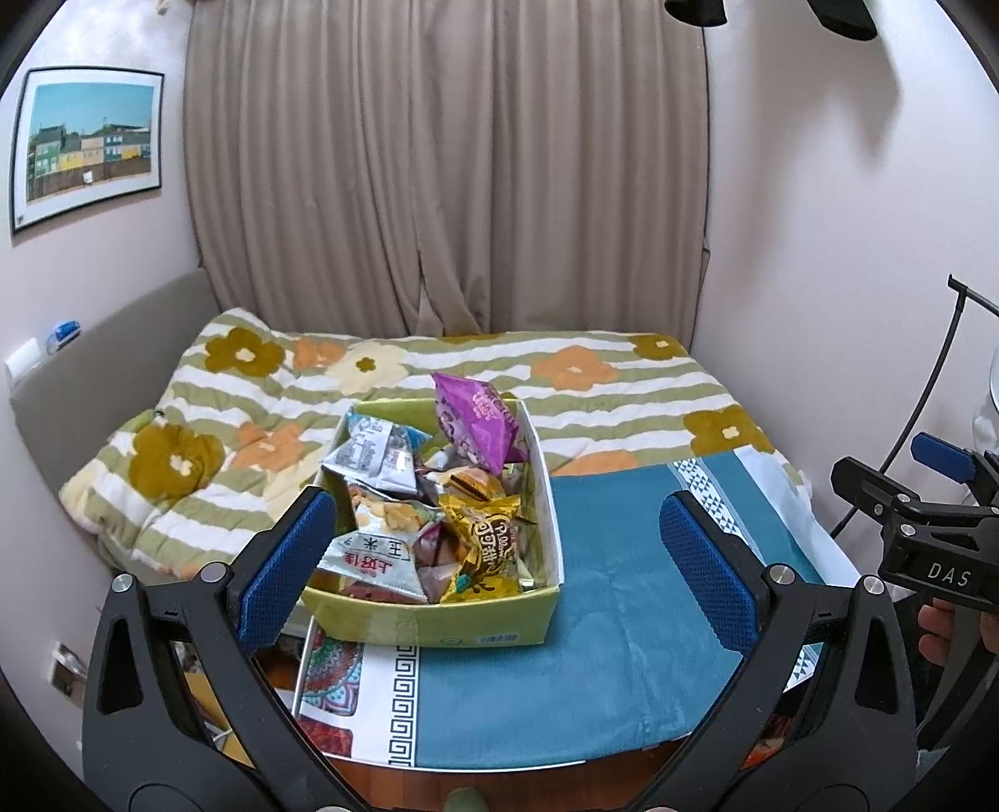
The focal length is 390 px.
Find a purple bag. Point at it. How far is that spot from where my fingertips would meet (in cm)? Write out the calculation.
Where the fingertips would meet: at (498, 487), depth ~ 13.1 cm
Purple bag: at (476, 424), depth ~ 45.6 cm
Ahead = object depth - fingertip depth = 45.6 - 13.1 = 32.5 cm
Right of the fingertips ~ -2.7 cm
Down from the fingertips ~ 0.9 cm
Total distance = sqrt(ahead**2 + right**2 + down**2) = sqrt(32.5**2 + (-2.7)**2 + 0.9**2) = 32.6 cm
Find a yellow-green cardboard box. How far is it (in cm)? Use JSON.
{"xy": [436, 617], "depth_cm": 30.7}
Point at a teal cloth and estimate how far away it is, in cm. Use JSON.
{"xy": [624, 562], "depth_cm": 46.4}
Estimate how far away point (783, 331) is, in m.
0.969
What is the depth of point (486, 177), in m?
1.256
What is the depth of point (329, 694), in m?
0.289
